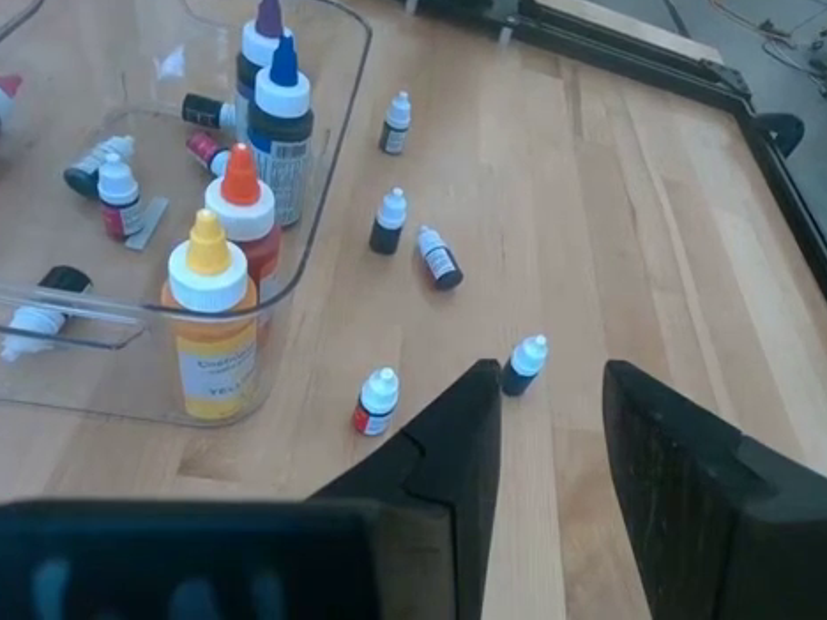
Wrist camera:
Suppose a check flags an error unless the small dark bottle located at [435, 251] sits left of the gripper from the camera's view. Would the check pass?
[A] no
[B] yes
B
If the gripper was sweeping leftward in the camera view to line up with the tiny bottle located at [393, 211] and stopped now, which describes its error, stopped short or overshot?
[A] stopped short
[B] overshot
A
